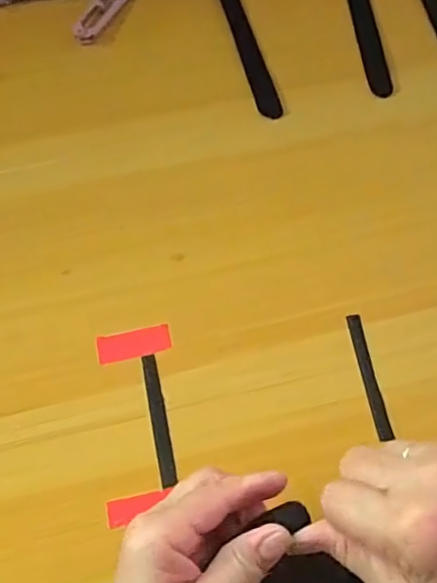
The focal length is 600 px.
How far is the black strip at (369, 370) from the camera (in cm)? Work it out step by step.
Endpoints: (351, 314), (387, 441)
Actual span ~ 8.6 cm
Span in pixels = sqrt((387 - 351)**2 + (441 - 314)**2) = 132 px
Distance = focal length * actual span / span in pixels = 600 * 8.6 / 132 = 39.1 cm
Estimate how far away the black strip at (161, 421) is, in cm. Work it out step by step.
Endpoints: (148, 355), (170, 487)
Actual span ~ 8.6 cm
Span in pixels = sqrt((170 - 148)**2 + (487 - 355)**2) = 134 px
Distance = focal length * actual span / span in pixels = 600 * 8.6 / 134 = 38.5 cm
